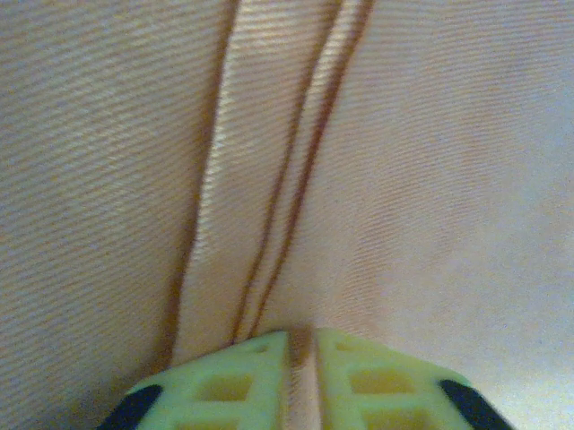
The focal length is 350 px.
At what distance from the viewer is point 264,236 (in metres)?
0.083

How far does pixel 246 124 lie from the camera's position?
0.231 feet

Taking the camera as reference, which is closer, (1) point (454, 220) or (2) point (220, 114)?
(2) point (220, 114)

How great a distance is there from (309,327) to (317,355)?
0.057 feet

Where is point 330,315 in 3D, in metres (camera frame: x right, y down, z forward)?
(0.011, 0.028, 0.099)

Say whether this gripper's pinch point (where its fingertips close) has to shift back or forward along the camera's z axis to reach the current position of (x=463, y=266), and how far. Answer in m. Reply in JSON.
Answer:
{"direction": "forward", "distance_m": 0.028}

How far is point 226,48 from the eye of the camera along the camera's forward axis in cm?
6.3

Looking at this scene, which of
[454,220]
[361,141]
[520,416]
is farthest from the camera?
[520,416]

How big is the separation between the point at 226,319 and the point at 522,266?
4.55 inches

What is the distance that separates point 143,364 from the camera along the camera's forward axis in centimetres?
8.0

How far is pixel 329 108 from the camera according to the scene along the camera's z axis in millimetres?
77

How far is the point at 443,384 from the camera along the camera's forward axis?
6.1 centimetres

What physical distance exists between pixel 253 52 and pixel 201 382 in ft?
0.207

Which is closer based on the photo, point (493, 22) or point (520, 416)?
point (493, 22)

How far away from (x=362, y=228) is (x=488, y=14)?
60 millimetres

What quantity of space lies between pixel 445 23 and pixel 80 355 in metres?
0.107

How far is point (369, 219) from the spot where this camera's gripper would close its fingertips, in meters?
0.040

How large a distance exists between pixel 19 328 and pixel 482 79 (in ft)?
0.388

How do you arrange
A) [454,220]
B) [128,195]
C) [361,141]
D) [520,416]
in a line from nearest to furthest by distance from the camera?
[128,195] → [361,141] → [454,220] → [520,416]

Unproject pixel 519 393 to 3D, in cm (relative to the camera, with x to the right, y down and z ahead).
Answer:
(10.5, 8.2, 16.1)

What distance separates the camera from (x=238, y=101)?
0.067 m

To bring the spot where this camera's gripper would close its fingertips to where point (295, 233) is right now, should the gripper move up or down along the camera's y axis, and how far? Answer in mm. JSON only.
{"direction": "up", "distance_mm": 31}

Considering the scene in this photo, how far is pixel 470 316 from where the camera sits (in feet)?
0.429

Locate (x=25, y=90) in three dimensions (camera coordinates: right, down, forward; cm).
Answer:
(-3.9, -1.8, 5.1)

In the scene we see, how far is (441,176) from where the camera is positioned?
0.326 ft

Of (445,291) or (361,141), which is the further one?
(445,291)

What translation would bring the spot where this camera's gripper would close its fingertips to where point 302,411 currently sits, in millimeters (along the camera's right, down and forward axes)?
(2, 22, 8)
